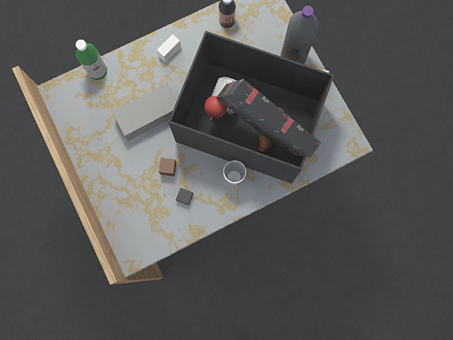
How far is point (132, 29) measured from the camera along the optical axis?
2.73 meters

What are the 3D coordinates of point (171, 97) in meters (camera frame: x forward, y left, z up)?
(1.601, 0.176, 0.232)

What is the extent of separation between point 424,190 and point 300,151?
141.6 cm

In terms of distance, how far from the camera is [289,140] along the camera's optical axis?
53.67 inches

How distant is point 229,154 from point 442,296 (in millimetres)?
1543

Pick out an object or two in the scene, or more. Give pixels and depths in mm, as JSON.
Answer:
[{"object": "block", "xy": [169, 48], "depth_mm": 1650}, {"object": "bottle", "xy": [90, 60], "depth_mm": 1539}]

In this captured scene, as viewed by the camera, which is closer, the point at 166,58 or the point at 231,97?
the point at 231,97

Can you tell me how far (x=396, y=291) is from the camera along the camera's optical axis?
2454 millimetres

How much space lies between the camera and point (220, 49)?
1.55 metres

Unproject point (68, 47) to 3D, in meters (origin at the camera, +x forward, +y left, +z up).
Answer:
(2.709, 0.858, 0.662)

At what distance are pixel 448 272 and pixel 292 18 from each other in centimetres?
165.9

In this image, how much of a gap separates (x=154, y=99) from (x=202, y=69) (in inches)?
7.08

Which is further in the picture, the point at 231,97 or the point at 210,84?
the point at 210,84

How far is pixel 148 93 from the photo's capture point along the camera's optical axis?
160.4 centimetres

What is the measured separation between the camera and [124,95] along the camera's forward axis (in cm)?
166.8

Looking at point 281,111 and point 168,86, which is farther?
point 168,86

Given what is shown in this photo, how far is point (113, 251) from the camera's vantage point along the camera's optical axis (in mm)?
1564

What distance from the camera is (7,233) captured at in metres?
2.51
